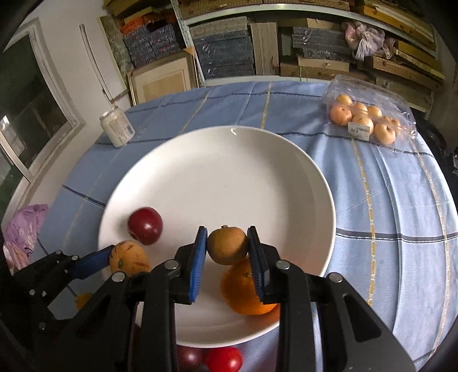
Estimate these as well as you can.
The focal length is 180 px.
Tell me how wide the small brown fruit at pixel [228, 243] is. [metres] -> 0.028 m
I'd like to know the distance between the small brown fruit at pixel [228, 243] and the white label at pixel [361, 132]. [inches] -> 10.8 in
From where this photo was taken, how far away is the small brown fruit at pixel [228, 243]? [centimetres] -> 11.0 cm
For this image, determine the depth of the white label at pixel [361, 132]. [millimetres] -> 213 mm
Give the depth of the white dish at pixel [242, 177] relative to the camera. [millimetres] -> 217 mm
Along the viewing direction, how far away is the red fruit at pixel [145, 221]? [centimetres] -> 16.2 cm
